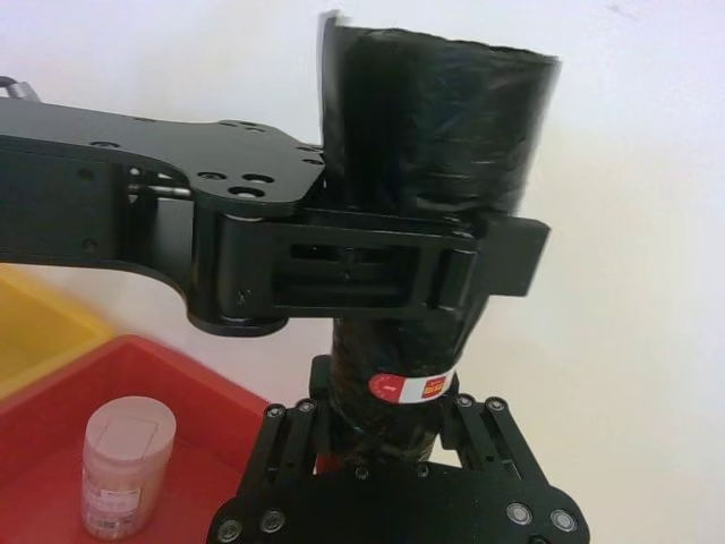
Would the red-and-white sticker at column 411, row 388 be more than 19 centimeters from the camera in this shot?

No

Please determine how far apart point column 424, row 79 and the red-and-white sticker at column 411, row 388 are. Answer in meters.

About 0.082 meters, straight-line.

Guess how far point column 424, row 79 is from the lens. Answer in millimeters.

Around 83 millimeters.

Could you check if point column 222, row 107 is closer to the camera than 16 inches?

Yes

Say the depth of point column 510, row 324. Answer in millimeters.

Roughly 274 millimeters.

